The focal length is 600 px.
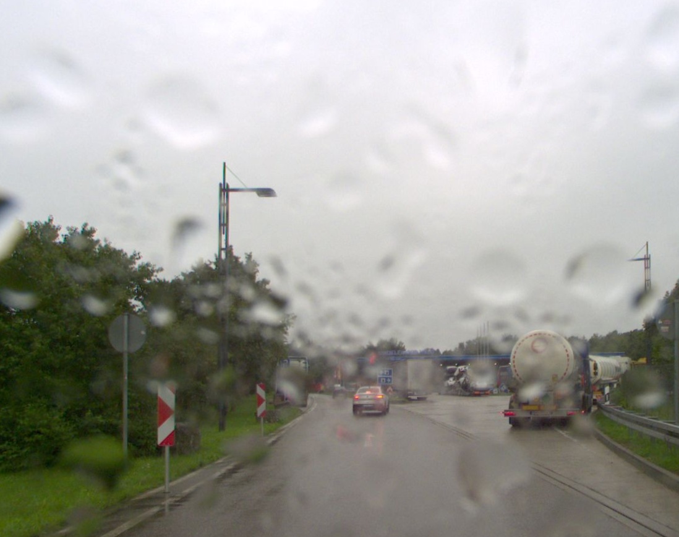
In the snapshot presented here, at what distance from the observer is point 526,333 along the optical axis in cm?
1940

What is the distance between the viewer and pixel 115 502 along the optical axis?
8.11 m

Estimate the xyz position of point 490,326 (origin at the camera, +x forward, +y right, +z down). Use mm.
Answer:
(19792, 5125, 1943)

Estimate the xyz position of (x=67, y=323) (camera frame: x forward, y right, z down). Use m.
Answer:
(12.45, -5.30, 1.15)

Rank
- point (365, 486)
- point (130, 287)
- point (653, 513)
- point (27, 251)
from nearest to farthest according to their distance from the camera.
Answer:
1. point (653, 513)
2. point (365, 486)
3. point (27, 251)
4. point (130, 287)

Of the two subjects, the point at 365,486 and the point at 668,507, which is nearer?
the point at 668,507

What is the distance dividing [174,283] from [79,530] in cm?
3682

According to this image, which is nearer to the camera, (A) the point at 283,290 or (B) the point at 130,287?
(B) the point at 130,287

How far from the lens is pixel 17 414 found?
12240 mm

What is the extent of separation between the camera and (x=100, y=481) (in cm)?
950

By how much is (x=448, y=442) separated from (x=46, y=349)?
942 centimetres

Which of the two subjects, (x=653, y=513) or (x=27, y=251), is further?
(x=27, y=251)

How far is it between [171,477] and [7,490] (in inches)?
97.9

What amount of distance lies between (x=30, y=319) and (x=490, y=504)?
375 inches

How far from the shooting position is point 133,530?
332 inches

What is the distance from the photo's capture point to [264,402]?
18029 mm

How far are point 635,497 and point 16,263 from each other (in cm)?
1205

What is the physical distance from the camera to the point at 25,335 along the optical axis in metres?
12.1

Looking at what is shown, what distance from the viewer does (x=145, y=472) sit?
10580 millimetres

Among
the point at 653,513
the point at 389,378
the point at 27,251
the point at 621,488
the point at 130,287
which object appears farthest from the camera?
the point at 389,378

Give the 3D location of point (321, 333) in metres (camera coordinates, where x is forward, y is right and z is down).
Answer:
(39.10, -1.01, 4.29)

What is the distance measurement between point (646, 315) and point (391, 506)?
52.1 metres

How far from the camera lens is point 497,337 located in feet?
64.3
